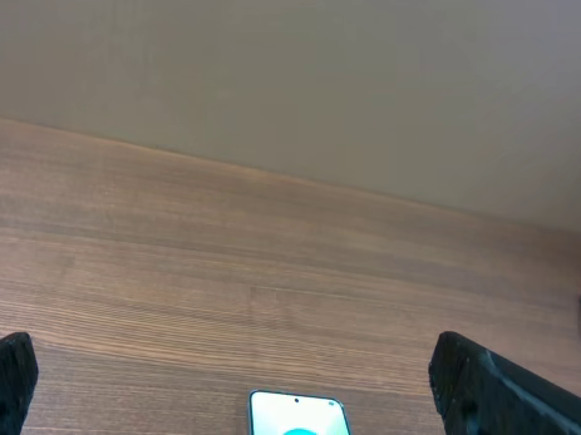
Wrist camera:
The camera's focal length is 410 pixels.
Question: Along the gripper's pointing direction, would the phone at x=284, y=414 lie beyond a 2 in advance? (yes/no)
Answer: yes

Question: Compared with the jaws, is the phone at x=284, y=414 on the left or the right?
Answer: From what I can see, right.

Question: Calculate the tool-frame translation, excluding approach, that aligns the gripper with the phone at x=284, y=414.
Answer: Move 1.3 in to the right and 6.7 in down.

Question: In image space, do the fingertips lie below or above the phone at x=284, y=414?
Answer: In the picture, the fingertips are above the phone at x=284, y=414.

